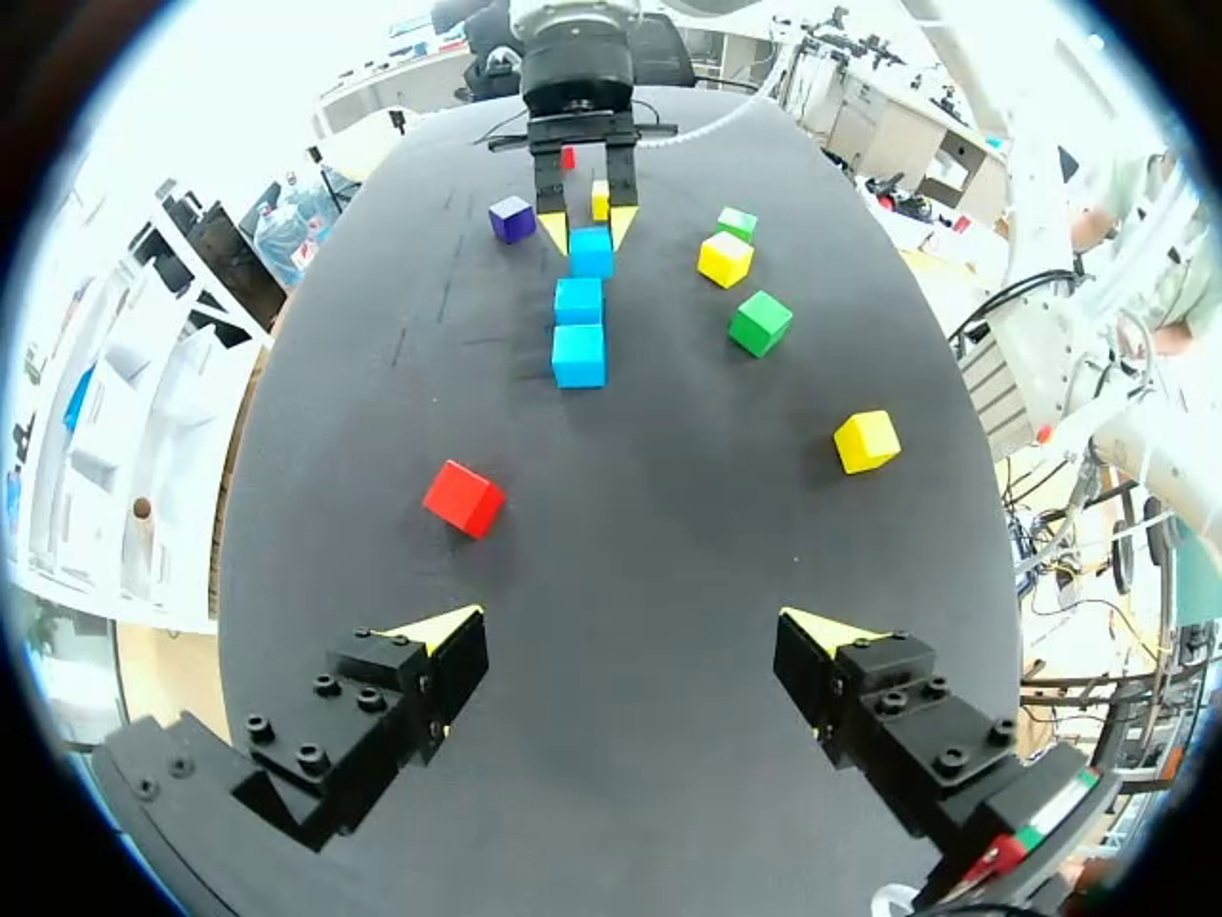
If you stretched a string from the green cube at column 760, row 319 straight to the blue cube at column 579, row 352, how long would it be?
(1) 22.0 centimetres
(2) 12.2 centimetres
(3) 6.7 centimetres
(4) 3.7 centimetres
(2)
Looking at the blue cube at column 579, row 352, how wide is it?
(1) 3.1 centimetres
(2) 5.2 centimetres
(1)
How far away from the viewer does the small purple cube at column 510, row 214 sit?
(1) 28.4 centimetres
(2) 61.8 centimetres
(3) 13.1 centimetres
(1)
